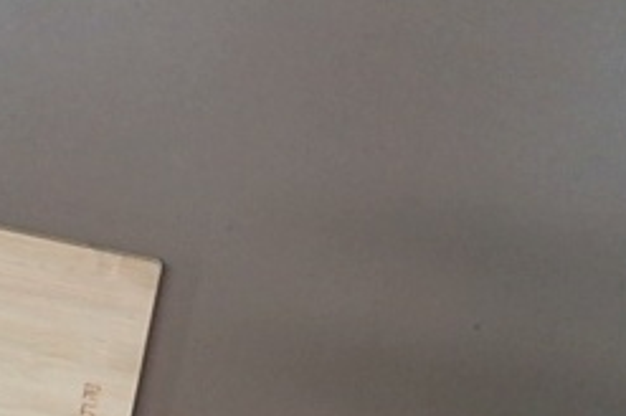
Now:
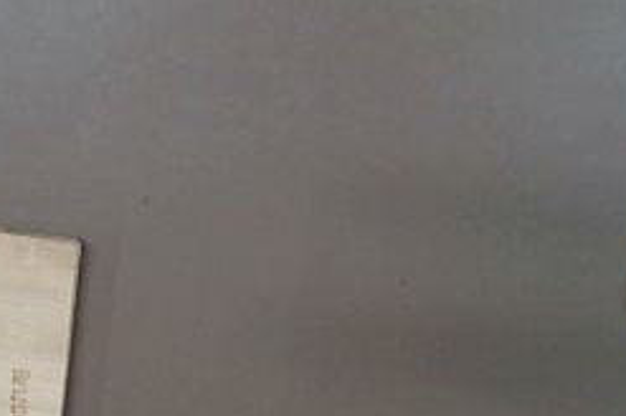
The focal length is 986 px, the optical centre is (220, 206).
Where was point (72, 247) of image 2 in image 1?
[154, 267]
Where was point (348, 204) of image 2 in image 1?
[429, 246]
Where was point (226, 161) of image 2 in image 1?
[313, 194]
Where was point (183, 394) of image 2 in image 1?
out of view
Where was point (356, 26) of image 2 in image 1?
[452, 72]
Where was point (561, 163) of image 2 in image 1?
out of view
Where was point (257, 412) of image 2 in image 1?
out of view
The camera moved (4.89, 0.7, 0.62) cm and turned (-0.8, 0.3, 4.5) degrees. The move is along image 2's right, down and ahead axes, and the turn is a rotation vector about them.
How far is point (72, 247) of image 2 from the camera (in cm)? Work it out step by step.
Match in image 1: (154, 267)
Lens distortion: small
Without the rotation = (154, 267) rotated by (0.8, -0.3, -4.5) degrees = (153, 258)
Disparity in x = 153 - 72 = 81 px
Pixels from centre = 153 - 220 = -67 px
Depth = (focal length · move right - pixels from centre · move ahead) / disparity = (986 · 4.89 - (-67) · 0.62) / 81 = (4821.54 - (-41.54)) / 81 = 4863.08 / 81 = 60.0 cm
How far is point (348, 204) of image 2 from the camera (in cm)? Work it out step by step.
Match in image 1: (429, 246)
Lens distortion: small
Without the rotation = (429, 246) rotated by (0.8, -0.3, -4.5) degrees = (425, 216)
Disparity in x = 425 - 348 = 77 px
Pixels from centre = 425 - 220 = 205 px
Depth = (focal length · move right - pixels from centre · move ahead) / disparity = (986 · 4.89 - 205 · 0.62) / 77 = (4821.54 - 127.1) / 77 = 4694.44 / 77 = 61.0 cm
